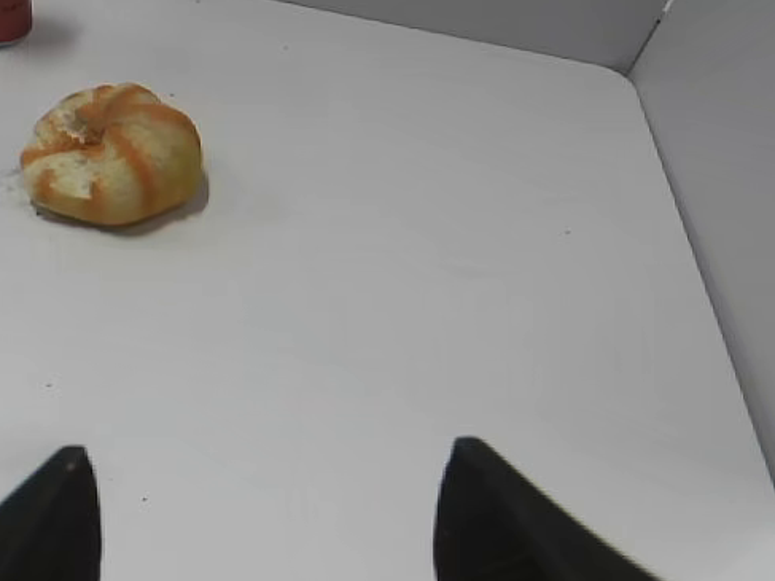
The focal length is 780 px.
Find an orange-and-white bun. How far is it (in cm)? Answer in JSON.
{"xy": [112, 153], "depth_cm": 43.5}
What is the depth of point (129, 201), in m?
0.440
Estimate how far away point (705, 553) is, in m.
0.352
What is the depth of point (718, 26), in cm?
52.6
